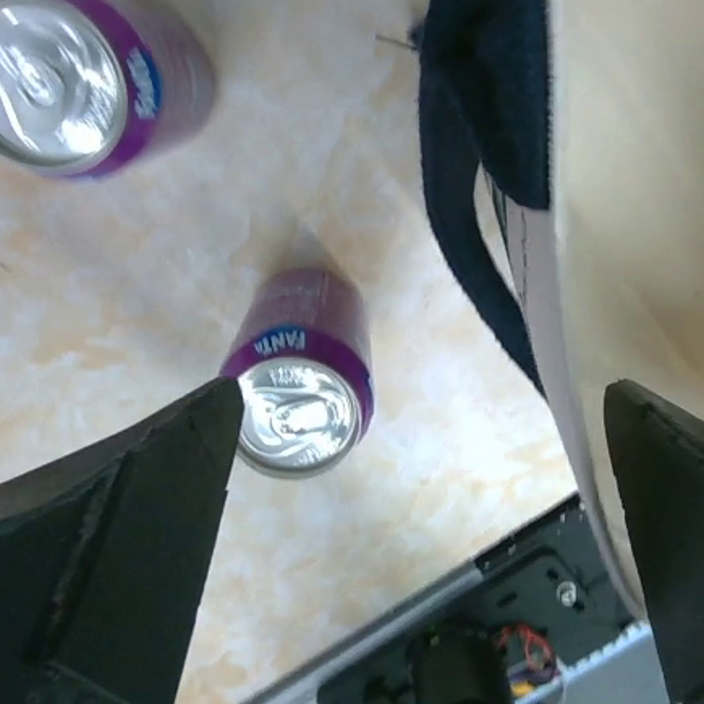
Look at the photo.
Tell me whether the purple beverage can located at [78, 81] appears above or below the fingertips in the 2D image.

above

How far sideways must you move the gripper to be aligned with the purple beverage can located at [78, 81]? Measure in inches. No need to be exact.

left 4

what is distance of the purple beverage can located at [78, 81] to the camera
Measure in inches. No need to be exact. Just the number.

8

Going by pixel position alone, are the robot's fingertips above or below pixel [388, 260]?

below

